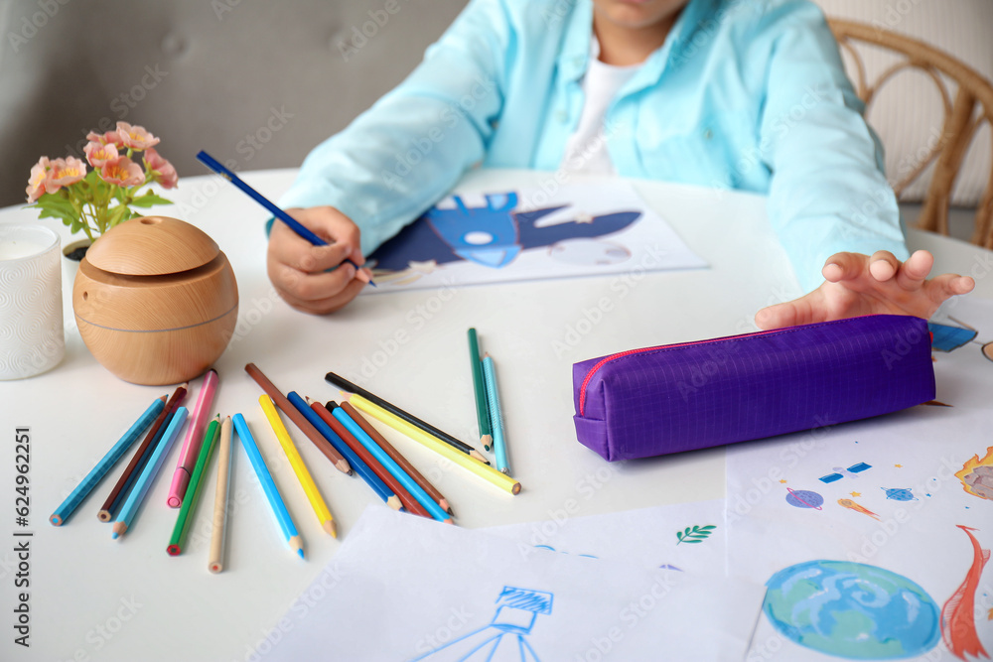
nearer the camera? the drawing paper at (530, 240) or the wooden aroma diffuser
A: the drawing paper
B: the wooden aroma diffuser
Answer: B
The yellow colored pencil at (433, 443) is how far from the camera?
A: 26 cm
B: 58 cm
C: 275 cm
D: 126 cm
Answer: B
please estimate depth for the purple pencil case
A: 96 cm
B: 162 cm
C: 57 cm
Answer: C
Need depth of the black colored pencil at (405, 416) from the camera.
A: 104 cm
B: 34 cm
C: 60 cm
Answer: C
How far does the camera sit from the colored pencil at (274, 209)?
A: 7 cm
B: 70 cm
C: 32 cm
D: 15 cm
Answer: B
